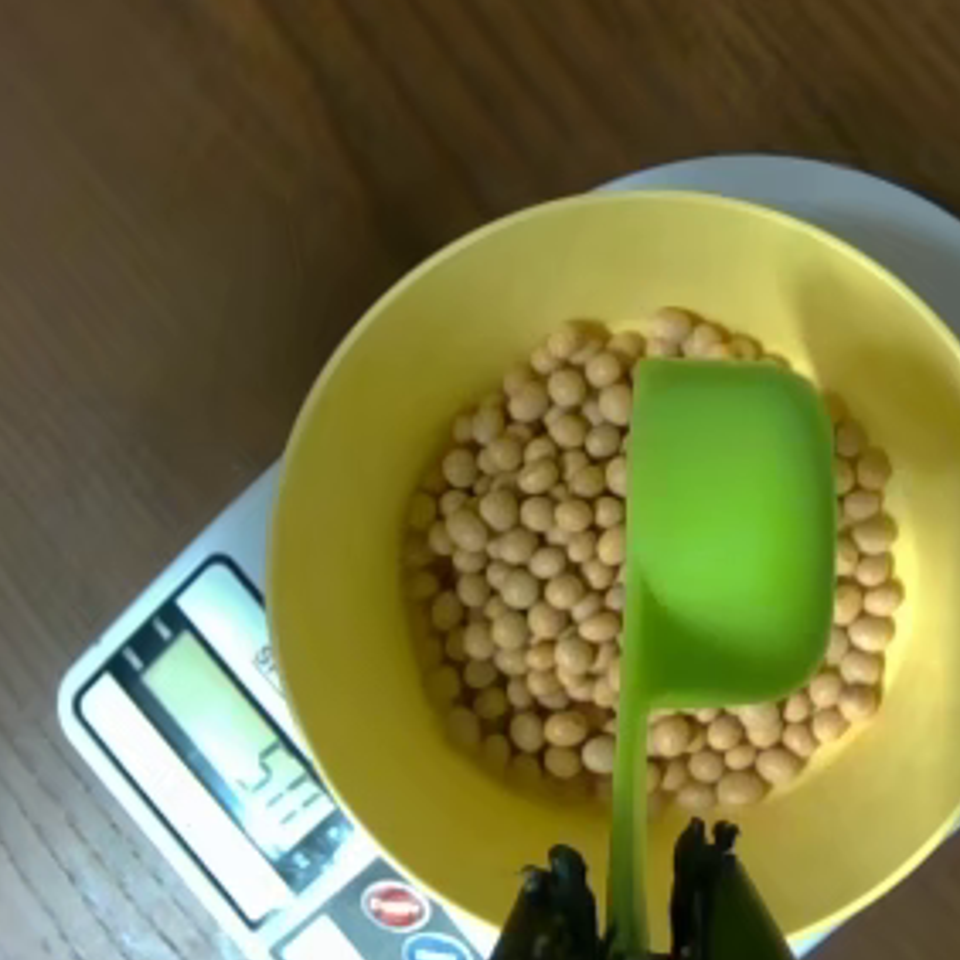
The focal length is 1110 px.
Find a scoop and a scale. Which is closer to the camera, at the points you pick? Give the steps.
Scoop: pixel (730, 430), depth ~ 12.1 cm
Scale: pixel (178, 720), depth ~ 24.6 cm
Depths: 12.1 < 24.6
Closer to the camera: scoop
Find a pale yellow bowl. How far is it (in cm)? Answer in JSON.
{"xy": [600, 257], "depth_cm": 18.3}
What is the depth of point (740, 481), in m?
0.120
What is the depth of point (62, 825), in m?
0.269
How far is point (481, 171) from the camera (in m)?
0.255
